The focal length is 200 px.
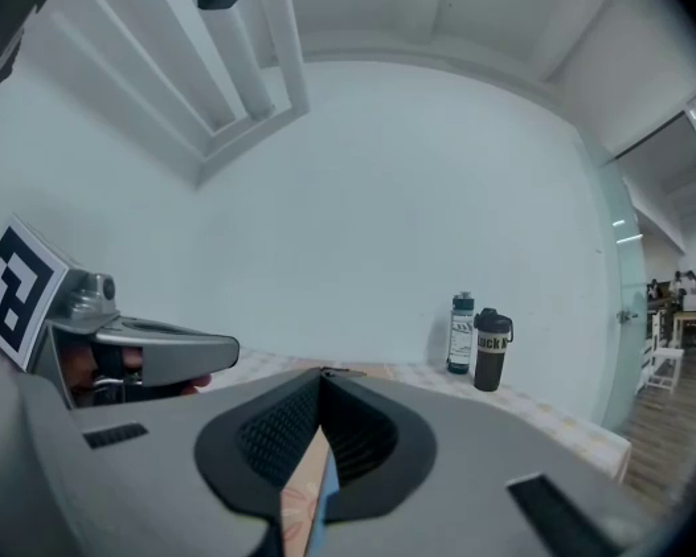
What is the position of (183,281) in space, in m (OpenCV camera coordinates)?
(-0.716, 0.020, 0.700)

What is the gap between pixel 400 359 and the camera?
0.700 m

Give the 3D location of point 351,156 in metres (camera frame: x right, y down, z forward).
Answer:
(0.025, -0.512, 0.761)

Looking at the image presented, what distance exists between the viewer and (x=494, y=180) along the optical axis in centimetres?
78.1

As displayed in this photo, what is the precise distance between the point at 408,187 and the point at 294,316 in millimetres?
672

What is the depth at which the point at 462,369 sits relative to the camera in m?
0.585

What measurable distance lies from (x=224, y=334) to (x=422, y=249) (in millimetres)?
833

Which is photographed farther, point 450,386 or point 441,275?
point 441,275

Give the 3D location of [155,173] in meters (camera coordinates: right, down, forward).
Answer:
(-0.738, -0.407, 0.503)

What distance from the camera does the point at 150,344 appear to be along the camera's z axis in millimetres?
79

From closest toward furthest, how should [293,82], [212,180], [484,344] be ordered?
[484,344]
[293,82]
[212,180]

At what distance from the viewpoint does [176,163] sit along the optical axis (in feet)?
1.974

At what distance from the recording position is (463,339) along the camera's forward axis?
60.4 cm

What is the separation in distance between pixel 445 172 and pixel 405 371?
0.798 m

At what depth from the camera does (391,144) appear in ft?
2.535

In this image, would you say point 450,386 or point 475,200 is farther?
point 475,200

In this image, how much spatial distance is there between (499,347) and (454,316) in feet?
0.626

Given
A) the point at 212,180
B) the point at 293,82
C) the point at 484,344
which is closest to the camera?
the point at 484,344

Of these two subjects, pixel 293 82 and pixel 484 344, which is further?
pixel 293 82

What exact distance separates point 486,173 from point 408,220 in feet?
1.610

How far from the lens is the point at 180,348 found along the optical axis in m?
0.096

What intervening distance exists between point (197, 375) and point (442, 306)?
0.766 meters

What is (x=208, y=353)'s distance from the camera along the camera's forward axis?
11.6cm
